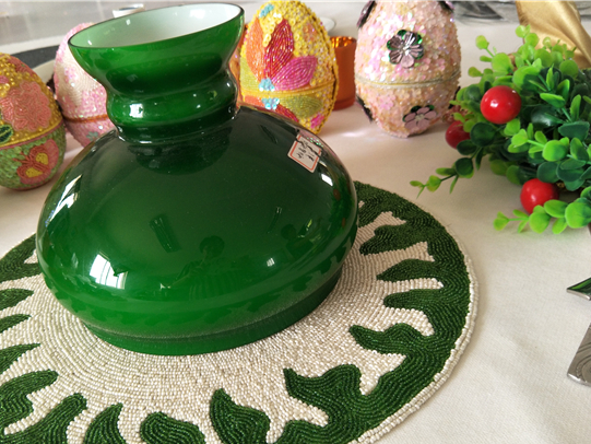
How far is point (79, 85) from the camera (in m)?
0.480
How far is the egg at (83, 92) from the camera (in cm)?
53.1
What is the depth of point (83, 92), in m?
0.480
